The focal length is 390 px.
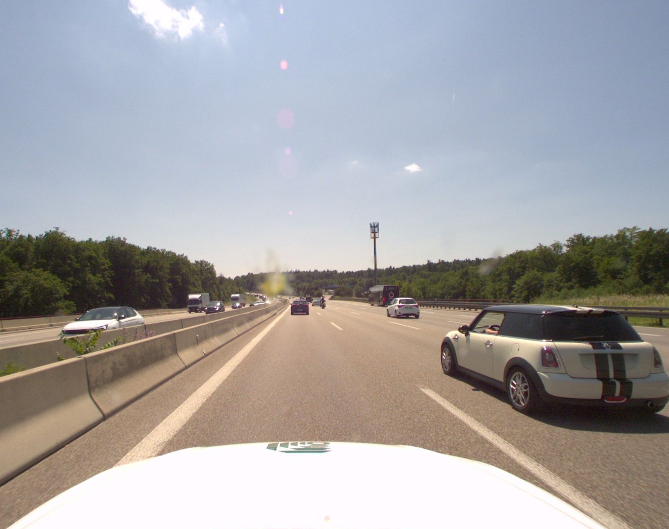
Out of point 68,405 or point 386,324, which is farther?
point 386,324

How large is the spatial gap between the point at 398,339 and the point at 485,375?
7927 millimetres

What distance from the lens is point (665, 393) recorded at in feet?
12.6

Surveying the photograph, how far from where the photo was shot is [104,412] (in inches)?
178

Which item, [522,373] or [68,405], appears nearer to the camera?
[68,405]

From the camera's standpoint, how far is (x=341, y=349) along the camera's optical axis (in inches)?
439

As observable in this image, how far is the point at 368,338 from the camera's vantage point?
14093 mm

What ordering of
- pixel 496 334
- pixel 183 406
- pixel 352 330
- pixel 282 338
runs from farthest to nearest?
pixel 352 330, pixel 282 338, pixel 496 334, pixel 183 406

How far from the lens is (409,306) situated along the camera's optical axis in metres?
27.0

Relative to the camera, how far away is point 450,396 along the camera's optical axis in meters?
5.86

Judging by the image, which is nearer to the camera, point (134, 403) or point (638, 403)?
point (638, 403)

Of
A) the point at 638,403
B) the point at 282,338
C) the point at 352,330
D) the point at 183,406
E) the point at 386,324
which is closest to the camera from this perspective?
the point at 638,403

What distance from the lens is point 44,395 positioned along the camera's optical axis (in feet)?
11.9

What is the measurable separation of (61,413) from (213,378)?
10.9ft

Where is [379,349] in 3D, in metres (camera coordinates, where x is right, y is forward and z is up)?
(1.24, 11.24, -2.44)

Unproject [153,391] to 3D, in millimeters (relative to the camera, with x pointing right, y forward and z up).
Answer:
(-2977, 5931, -2053)

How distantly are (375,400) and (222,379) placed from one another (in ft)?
9.73

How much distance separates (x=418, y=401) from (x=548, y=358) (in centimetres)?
180

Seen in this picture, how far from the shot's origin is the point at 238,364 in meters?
8.55

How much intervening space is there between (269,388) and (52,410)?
10.7ft

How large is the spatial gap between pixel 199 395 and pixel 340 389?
7.48 ft

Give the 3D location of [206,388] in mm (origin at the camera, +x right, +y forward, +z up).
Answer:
(-2187, 6200, -2065)

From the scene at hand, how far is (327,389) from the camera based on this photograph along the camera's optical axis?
20.4 feet
